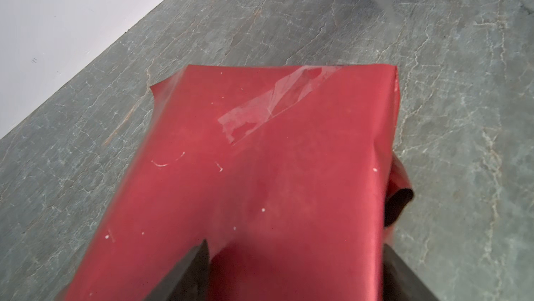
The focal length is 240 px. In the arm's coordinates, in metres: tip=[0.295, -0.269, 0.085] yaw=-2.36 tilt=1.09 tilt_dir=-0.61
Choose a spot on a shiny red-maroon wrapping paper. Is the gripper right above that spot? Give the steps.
Shiny red-maroon wrapping paper: at (259, 169)
Spot straight below the gripper: (283, 262)
Offset right in the picture ≈ -0.009 m
Offset up in the picture ≈ 0.034 m
Picture right, in the arm's axes = (cos(yaw), sin(yaw)) = (cos(-2.36), sin(-2.36)) = (-0.710, -0.704)
Picture up, in the arm's axes = (-sin(yaw), cos(yaw)) = (0.704, -0.710)
Move = offset right × picture right + offset up × picture up = -0.009 × (-0.710, -0.704) + 0.034 × (0.704, -0.710) = (0.030, -0.018) m
New position = tip + move = (0.295, -0.269) + (0.030, -0.018) = (0.325, -0.287) m
Length of the move = √(0.030² + (-0.018)²) = 0.035 m
Lined up (within 0.02 m)? 0.035 ≥ 0.02, so no
